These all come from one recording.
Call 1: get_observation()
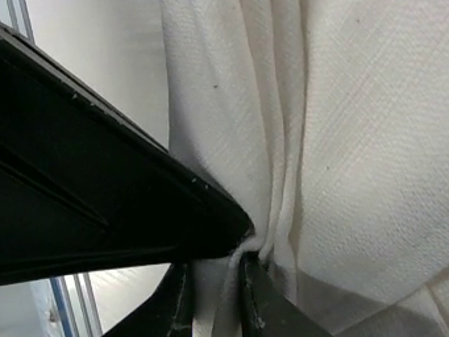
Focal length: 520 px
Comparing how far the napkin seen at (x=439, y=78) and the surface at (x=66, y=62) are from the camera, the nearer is the napkin seen at (x=439, y=78).
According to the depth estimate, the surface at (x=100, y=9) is 191 millimeters from the camera.
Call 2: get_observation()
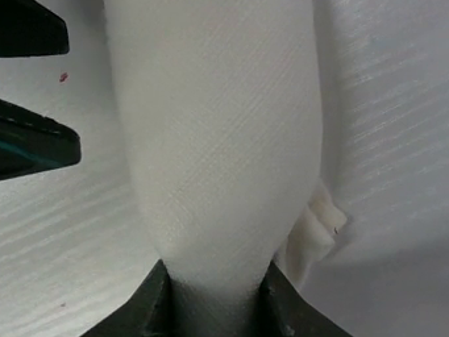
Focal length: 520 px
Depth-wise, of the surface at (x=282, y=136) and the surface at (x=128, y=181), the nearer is the surface at (x=282, y=136).
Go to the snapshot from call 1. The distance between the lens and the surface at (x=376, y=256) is 117 millimeters.
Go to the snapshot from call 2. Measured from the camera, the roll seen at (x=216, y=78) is 111 millimeters away.
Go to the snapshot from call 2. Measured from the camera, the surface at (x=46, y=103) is 171 millimeters away.
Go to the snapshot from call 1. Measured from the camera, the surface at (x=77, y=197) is 126 millimeters away.
